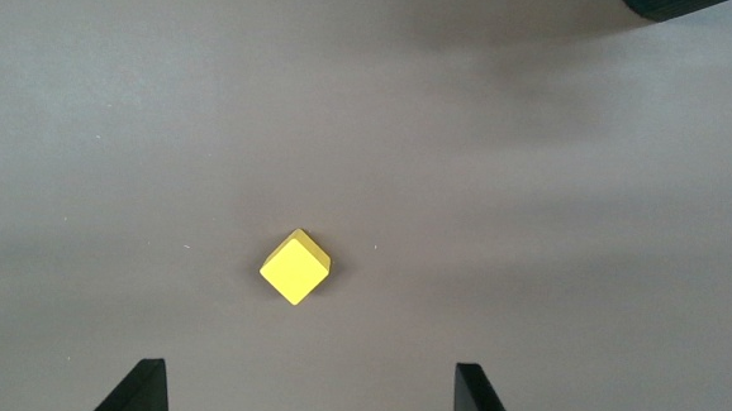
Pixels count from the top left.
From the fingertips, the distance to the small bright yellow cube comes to 0.301 m.
